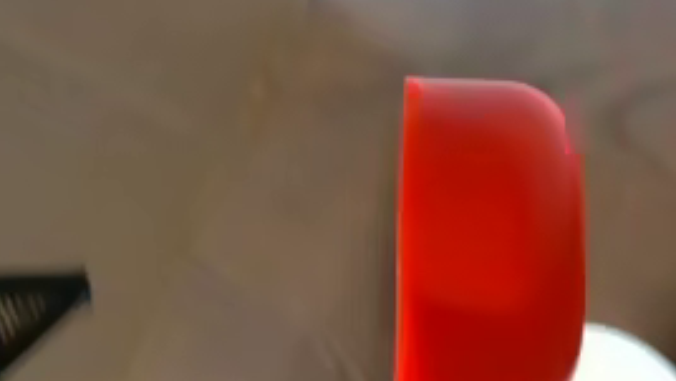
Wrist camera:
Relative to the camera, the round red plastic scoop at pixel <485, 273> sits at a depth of 91mm.
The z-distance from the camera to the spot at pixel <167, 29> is 997mm.
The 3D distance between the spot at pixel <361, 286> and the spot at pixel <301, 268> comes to 115mm.
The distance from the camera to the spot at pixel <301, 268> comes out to 776mm.
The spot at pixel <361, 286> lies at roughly 675mm from the camera.
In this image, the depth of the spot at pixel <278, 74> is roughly 1036mm.
